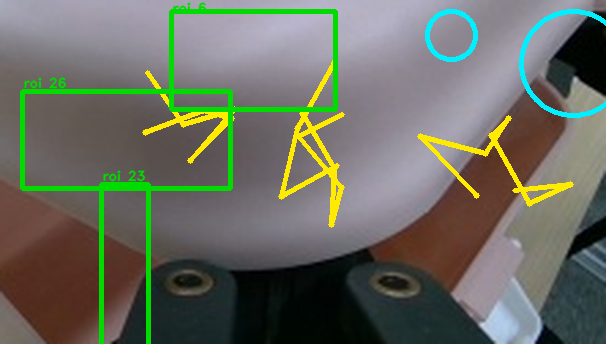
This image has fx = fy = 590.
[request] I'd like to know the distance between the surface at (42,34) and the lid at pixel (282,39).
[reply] 3.8 centimetres
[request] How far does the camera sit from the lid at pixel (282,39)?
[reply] 7.6 centimetres
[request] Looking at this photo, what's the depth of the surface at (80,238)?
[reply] 27.8 centimetres
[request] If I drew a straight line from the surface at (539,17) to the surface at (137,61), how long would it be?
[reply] 8.8 centimetres
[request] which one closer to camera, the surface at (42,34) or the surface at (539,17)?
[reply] the surface at (42,34)
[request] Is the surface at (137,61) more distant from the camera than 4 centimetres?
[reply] yes
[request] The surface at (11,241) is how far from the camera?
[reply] 25.6 centimetres
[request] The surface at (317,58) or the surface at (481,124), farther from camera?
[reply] the surface at (481,124)
